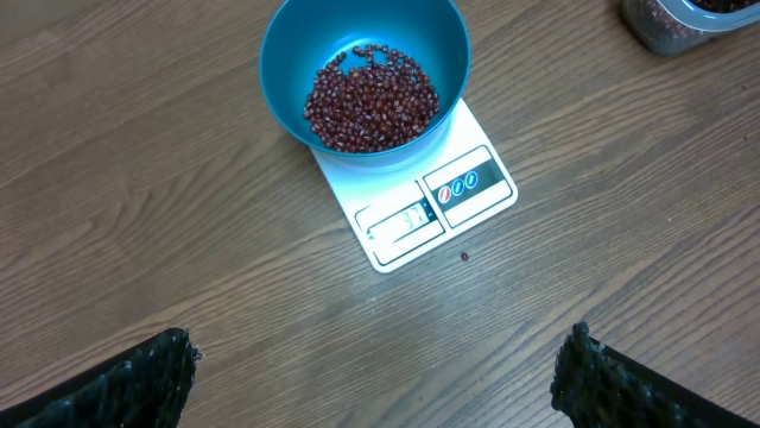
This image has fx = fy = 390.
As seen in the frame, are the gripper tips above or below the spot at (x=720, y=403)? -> In the frame, the gripper tips are above the spot at (x=720, y=403).
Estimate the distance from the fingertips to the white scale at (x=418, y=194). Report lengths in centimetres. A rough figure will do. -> 27 cm in a straight line.
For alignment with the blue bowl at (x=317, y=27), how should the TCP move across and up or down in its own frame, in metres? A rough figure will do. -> Move 0.06 m left and 0.07 m up.
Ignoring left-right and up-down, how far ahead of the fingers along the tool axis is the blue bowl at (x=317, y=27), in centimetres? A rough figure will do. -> Around 32 cm forward.
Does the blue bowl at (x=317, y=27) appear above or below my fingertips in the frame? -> In the frame, the blue bowl at (x=317, y=27) is above the fingertips.
